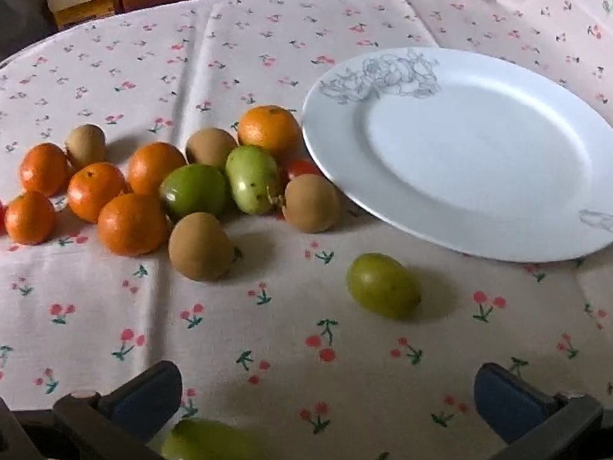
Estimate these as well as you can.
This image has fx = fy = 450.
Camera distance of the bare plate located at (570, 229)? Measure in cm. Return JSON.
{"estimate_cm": 19.9}
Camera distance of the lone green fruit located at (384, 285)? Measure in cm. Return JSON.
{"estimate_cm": 17.4}
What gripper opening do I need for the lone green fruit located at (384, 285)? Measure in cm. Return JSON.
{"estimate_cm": 3.2}
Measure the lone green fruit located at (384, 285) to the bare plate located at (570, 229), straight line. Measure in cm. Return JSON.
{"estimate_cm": 10.4}
